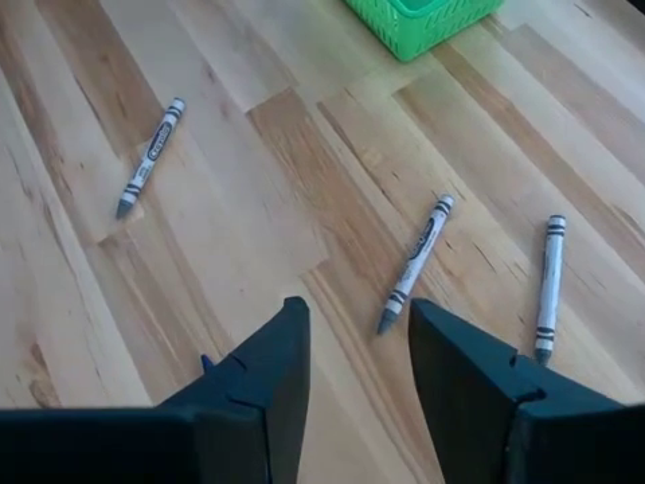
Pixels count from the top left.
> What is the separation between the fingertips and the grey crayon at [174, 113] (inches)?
9.6 inches
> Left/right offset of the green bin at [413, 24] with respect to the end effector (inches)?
Right: 1.6 inches
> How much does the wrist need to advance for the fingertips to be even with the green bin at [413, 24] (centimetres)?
18.8 centimetres
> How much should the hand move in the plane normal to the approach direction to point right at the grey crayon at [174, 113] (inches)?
Left: 4.5 inches, then up: 1.3 inches
